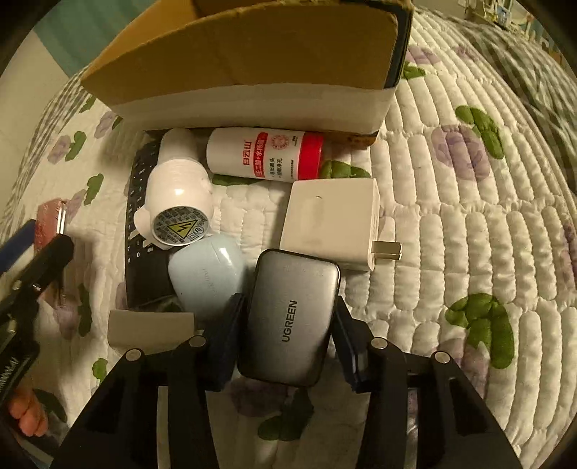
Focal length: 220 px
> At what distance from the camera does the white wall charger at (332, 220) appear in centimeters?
~11.2 cm
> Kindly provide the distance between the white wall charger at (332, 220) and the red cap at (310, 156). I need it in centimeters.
~4.2 cm
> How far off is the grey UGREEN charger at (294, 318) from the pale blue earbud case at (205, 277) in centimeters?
~5.9 cm
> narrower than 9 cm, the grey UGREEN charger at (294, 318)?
yep
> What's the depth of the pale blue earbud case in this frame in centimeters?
~12.4 cm
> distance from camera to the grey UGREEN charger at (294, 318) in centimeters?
~9.8 cm
